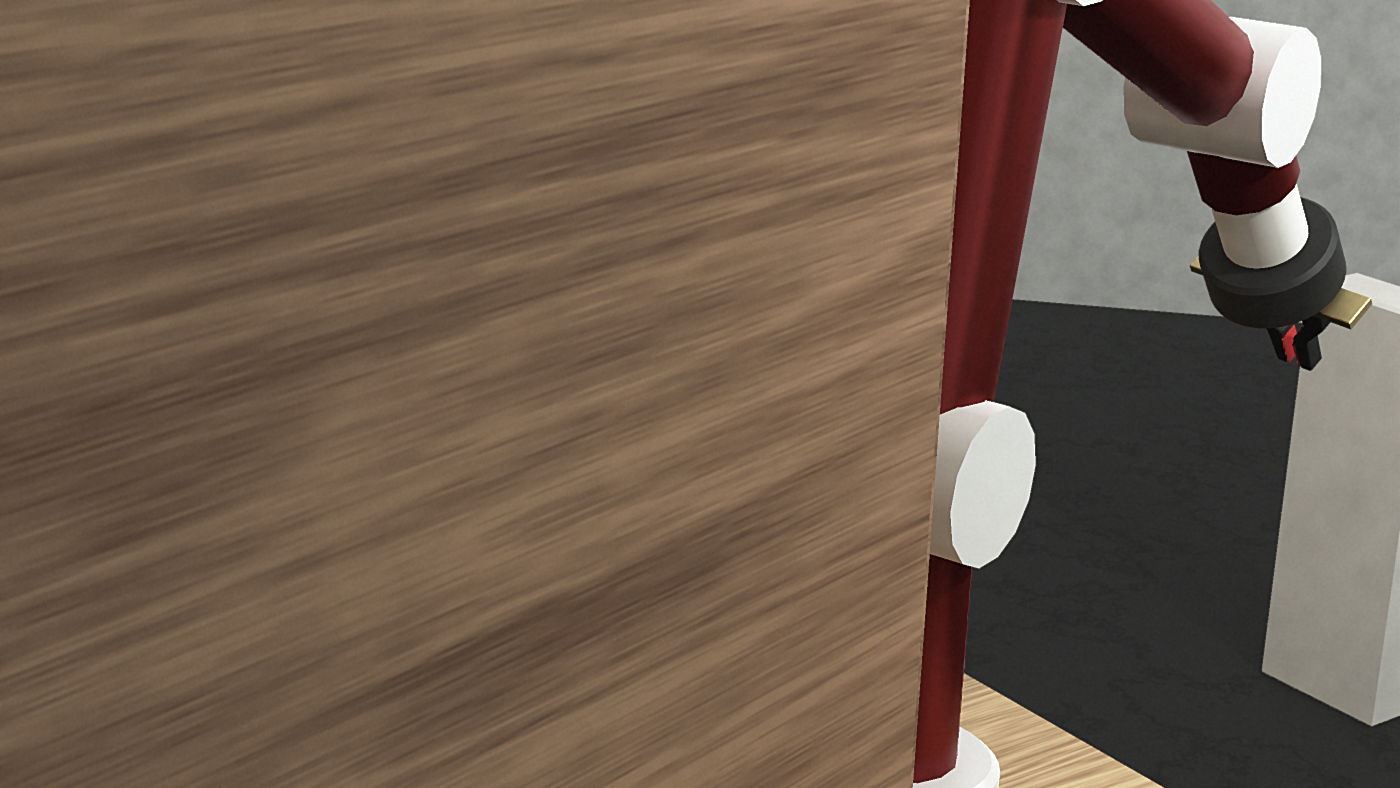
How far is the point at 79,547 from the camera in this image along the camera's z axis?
58.6 cm

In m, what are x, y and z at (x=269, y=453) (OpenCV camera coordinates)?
(-0.115, 0.016, 0.630)

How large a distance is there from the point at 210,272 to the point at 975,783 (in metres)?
0.59

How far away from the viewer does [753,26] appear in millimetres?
753

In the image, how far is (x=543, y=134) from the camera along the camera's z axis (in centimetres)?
68.6

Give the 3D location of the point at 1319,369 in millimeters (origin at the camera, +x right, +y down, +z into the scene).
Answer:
(688, -27, 2624)

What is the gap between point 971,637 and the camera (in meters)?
2.84

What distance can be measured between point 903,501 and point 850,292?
0.10m

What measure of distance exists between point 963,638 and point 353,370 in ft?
1.65

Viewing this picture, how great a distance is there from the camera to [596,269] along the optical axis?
2.361ft

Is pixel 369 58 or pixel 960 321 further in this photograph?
pixel 960 321

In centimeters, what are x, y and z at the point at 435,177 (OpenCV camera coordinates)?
(-7.3, -6.0, 65.5)

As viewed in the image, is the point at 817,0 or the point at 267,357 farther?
the point at 817,0

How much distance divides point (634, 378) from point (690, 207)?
57mm

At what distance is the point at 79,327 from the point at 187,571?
0.08 metres

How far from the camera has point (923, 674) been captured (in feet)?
3.52

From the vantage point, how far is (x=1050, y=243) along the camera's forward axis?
412.4 cm

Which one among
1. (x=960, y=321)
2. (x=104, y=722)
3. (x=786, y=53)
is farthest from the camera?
(x=960, y=321)

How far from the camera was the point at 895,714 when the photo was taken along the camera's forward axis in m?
0.93

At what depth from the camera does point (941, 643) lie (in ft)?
3.52

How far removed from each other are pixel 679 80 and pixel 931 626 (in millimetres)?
408

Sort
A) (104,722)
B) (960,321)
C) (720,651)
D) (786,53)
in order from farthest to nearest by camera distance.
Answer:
(960,321)
(720,651)
(786,53)
(104,722)

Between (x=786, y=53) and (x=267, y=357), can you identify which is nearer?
(x=267, y=357)
